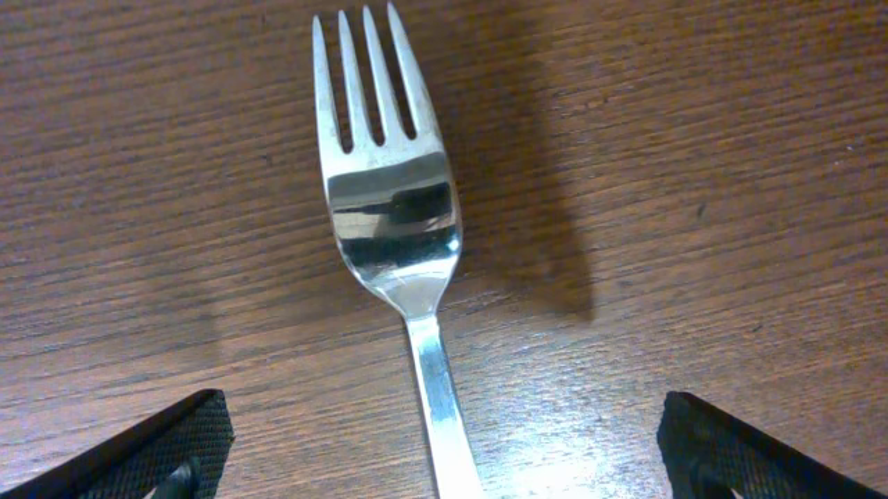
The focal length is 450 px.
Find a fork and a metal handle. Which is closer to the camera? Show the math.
Fork: pixel (390, 187), depth ~ 9.0 cm
Metal handle: pixel (448, 455), depth ~ 11.4 cm
Comparison: 9.0 < 11.4
Closer: fork
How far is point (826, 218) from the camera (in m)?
0.12
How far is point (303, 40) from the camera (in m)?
0.10
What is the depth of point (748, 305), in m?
0.12
